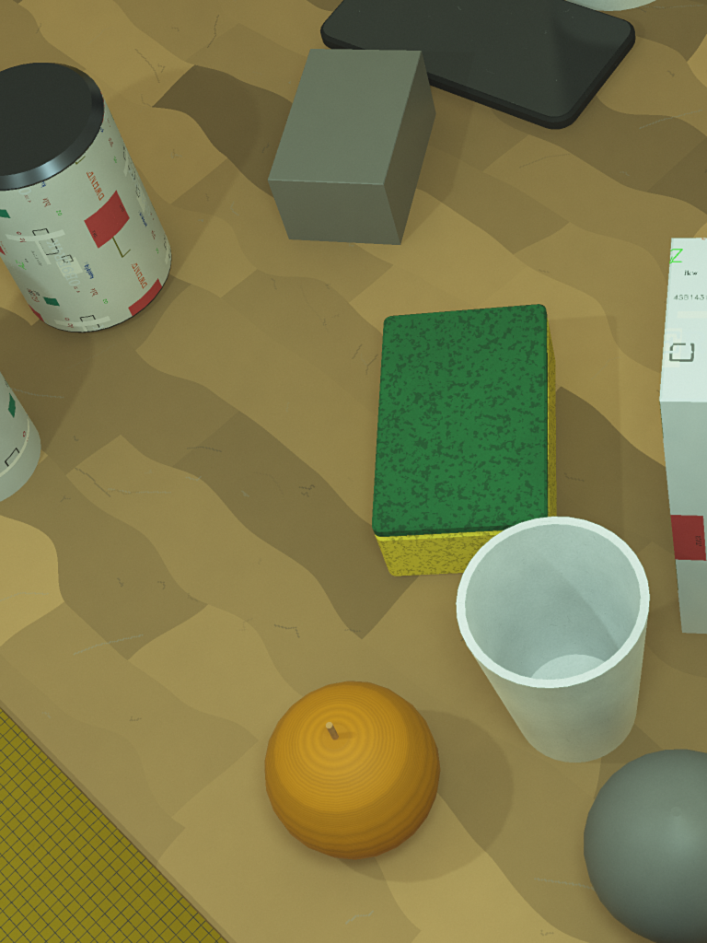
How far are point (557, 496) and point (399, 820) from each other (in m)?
0.17

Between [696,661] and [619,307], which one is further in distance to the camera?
[619,307]

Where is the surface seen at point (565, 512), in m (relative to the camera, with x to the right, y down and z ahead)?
(0.088, 0.017, 0.714)

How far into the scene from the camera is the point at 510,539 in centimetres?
61.3

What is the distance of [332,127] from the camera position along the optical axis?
79.9cm

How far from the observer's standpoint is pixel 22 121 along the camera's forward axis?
745 millimetres

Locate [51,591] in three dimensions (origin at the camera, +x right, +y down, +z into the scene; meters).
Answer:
(-0.131, 0.052, 0.745)

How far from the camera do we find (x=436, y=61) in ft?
2.81

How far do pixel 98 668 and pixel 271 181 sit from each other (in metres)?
0.24

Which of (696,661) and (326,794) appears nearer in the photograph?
(326,794)

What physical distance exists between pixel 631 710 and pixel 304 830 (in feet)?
0.42

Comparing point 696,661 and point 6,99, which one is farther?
point 6,99

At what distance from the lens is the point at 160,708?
0.70 meters

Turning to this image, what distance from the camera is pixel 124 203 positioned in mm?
771

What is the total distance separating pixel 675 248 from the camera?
0.57 meters

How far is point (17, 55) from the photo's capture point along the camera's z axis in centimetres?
93.6

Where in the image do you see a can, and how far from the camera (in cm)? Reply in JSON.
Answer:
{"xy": [74, 203], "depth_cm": 74.6}

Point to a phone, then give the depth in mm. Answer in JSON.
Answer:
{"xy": [495, 49], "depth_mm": 854}

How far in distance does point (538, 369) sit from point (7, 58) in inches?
15.51
